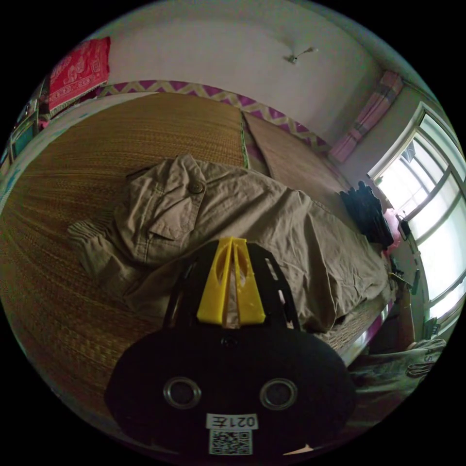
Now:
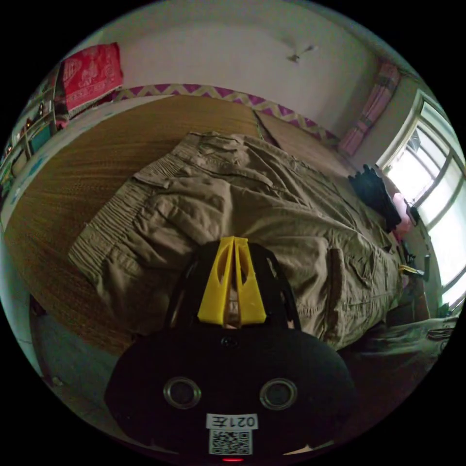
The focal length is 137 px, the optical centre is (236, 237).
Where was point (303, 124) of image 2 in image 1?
[294, 128]
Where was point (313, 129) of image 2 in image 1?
[304, 135]
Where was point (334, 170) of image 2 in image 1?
[325, 185]
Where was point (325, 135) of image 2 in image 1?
[316, 141]
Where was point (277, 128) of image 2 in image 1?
[266, 135]
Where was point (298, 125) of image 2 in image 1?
[288, 130]
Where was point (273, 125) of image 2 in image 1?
[261, 131]
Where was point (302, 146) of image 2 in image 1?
[292, 156]
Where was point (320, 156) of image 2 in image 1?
[311, 168]
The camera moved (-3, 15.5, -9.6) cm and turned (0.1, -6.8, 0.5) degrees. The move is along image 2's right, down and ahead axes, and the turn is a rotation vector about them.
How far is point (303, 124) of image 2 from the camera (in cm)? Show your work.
Same point in image 1: (294, 128)
Lens distortion: too large to triangulate
Estimated depth ≈ 177.7 cm
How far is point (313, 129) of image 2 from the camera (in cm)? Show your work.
Same point in image 1: (304, 135)
Lens distortion: too large to triangulate
Estimated depth ≈ 184.5 cm
